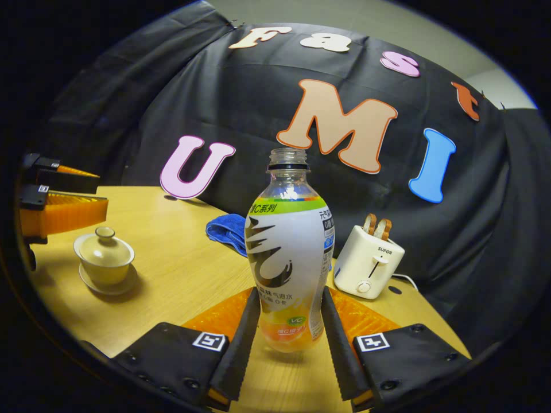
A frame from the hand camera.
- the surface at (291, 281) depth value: 10.6 cm.
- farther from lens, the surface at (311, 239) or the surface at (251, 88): The surface at (251, 88).
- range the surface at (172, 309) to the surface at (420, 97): 103.5 cm.
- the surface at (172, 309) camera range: 18.9 cm.
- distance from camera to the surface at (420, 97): 44.9 cm.
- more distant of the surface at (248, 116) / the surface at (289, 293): The surface at (248, 116).
